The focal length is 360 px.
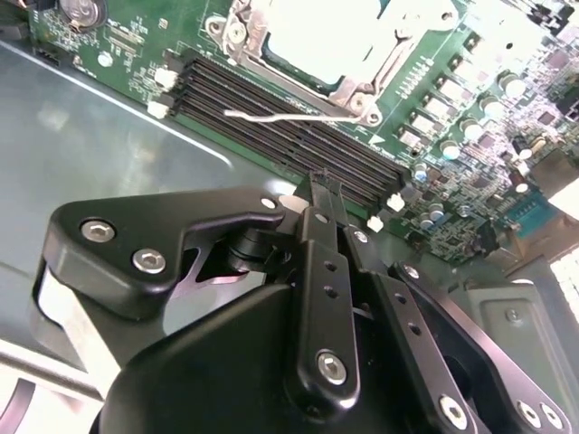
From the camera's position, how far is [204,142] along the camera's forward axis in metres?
0.220

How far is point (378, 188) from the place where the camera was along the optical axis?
0.723ft

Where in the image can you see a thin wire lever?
(272,117)

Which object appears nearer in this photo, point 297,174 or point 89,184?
point 89,184

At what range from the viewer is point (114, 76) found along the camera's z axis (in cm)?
20.7

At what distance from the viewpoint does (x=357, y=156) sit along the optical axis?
0.209m

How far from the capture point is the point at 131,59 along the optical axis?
0.198 metres

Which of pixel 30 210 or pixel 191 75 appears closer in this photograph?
pixel 30 210

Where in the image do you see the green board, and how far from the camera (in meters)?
(470, 163), 0.200 meters

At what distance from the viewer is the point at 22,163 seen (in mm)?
157

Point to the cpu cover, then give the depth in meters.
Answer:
(362, 86), 0.181 meters

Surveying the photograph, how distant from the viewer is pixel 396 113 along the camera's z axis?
0.622 feet

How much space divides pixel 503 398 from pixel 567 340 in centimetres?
11.2

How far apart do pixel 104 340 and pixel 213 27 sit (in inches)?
6.46

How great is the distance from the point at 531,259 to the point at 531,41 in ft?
0.374

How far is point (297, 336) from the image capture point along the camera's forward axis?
0.229ft

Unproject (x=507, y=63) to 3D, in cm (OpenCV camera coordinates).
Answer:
(10.2, -7.0, 16.5)

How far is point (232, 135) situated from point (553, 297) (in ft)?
0.629

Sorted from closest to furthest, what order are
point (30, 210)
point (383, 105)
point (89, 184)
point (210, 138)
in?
point (30, 210)
point (89, 184)
point (383, 105)
point (210, 138)

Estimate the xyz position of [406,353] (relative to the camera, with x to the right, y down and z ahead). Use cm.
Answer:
(2.5, 3.0, 7.7)
